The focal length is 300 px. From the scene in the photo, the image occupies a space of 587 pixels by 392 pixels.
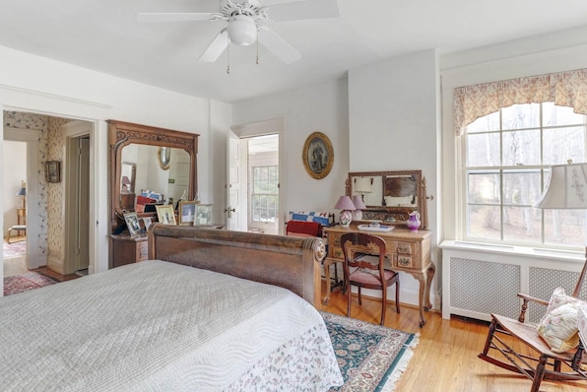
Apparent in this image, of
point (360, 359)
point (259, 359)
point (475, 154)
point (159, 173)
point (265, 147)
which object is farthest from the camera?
point (265, 147)

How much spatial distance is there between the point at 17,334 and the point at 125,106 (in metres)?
3.17

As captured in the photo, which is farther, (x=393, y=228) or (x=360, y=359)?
(x=393, y=228)

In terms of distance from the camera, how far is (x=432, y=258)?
301 cm

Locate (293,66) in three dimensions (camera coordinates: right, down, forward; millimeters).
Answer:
(3, -1430, 3262)

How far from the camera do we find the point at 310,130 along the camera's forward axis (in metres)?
4.00

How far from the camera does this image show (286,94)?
4.19 m

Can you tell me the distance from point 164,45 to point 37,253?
3.92 m

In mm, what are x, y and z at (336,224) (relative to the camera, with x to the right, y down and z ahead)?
(537, 354, 3737)

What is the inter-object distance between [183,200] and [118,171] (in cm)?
89

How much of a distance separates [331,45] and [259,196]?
4491 millimetres

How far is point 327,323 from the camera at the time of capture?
8.71 feet

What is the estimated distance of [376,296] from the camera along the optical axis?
129 inches

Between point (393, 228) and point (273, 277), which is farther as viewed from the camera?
point (393, 228)

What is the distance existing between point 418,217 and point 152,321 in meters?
2.54

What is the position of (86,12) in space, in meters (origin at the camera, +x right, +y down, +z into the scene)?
(-1.57, -1.39, 2.20)

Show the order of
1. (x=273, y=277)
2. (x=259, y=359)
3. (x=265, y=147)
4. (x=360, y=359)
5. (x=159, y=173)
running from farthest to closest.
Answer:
(x=265, y=147), (x=159, y=173), (x=360, y=359), (x=273, y=277), (x=259, y=359)

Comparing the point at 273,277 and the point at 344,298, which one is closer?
the point at 273,277

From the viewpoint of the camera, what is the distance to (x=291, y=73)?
3.47m

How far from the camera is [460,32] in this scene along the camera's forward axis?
260 cm

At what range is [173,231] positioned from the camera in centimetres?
214

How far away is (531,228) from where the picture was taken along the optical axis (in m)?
2.79

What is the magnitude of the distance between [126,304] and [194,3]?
203 centimetres
